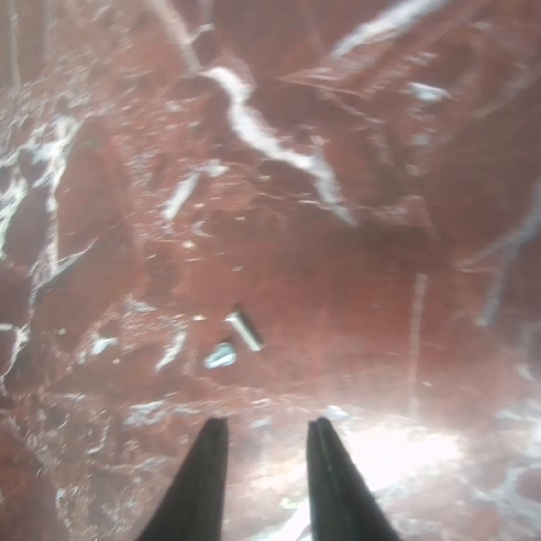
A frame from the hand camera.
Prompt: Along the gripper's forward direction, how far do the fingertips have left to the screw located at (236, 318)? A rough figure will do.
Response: 77 mm

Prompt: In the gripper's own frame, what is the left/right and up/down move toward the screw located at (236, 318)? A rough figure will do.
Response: left: 17 mm / down: 21 mm

